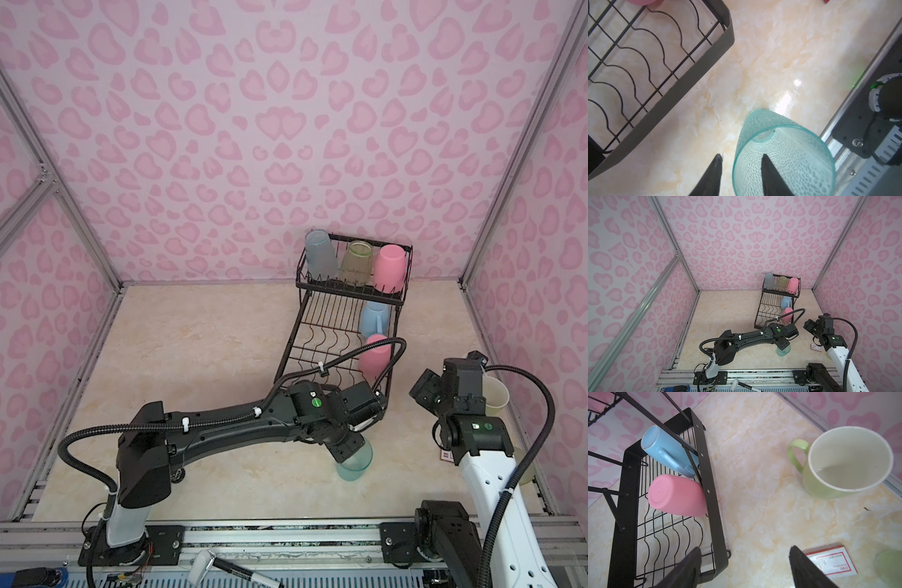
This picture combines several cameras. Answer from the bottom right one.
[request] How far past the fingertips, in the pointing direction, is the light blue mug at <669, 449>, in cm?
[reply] 18.5 centimeters more.
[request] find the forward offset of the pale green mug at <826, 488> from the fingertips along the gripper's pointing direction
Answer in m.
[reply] About 0.064 meters.
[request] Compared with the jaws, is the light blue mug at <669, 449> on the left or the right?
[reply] Left, as far as I can tell.
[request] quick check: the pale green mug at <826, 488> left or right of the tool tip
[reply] Hmm, right.
